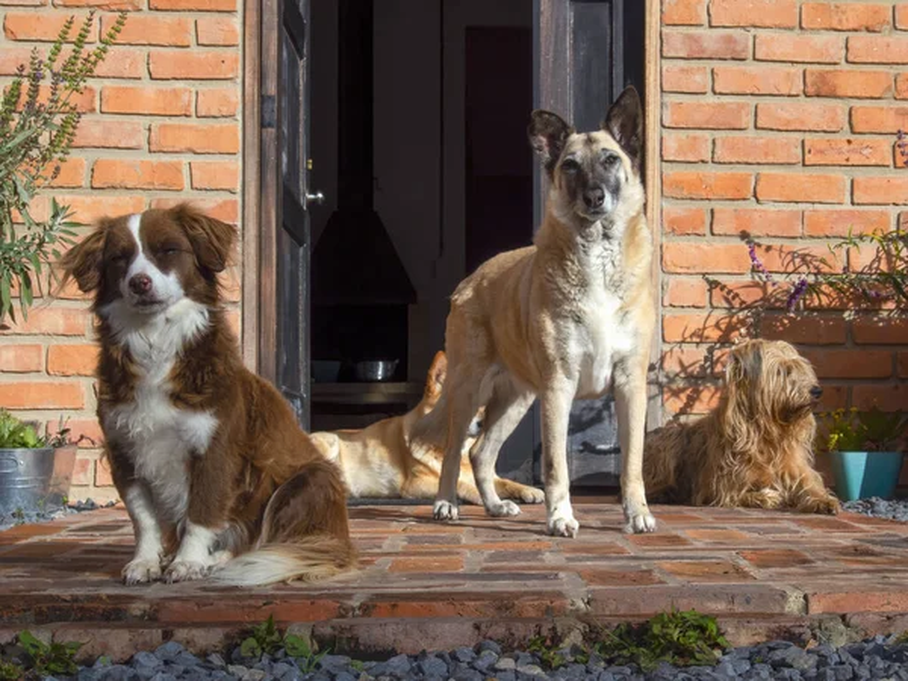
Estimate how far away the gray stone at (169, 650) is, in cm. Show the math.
Edges: (157, 658), (180, 644)
Real size ≈ 5.6 cm
Apparent size = sqrt((180 - 157)^2 + (658 - 644)^2) = 27 px
Focal length ≈ 1120 px
Depth = focal length * real size / apparent size = 1120 * 5.6 / 27 = 232.3 cm
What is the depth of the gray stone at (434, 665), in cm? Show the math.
Edges: (418, 665), (447, 665)
Real size ≈ 5.9 cm
Apparent size = 447 - 418 = 29 px
Depth = focal length * real size / apparent size = 1120 * 5.9 / 29 = 227.9 cm
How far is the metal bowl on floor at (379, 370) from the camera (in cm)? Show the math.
Edges: (354, 366), (398, 365)
Real size ≈ 35.3 cm
Apparent size = sqrt((398 - 354)^2 + (366 - 365)^2) = 44 px
Depth = focal length * real size / apparent size = 1120 * 35.3 / 44 = 898.5 cm
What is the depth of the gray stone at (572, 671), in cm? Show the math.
Edges: (557, 674), (587, 674)
Real size ≈ 6.1 cm
Apparent size = 587 - 557 = 30 px
Depth = focal length * real size / apparent size = 1120 * 6.1 / 30 = 227.7 cm
